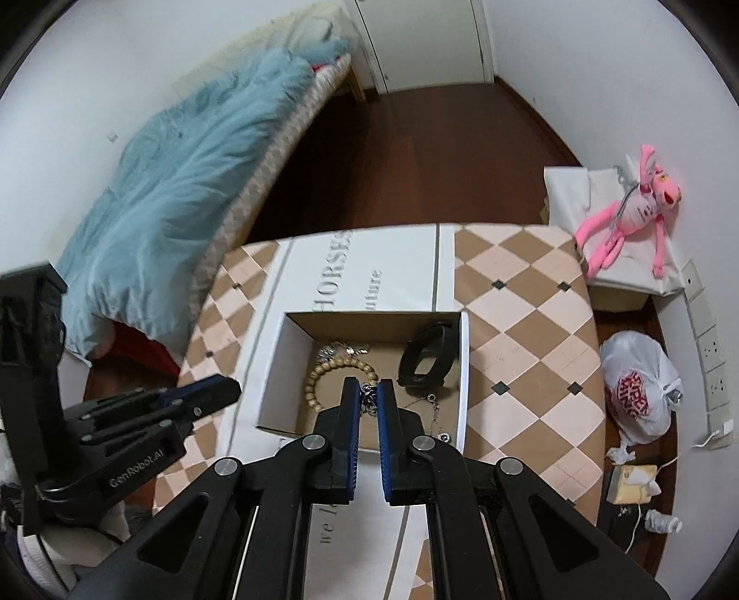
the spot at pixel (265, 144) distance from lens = 0.662 metres.
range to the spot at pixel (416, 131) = 1.333 metres.
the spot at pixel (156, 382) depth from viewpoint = 0.964 metres.
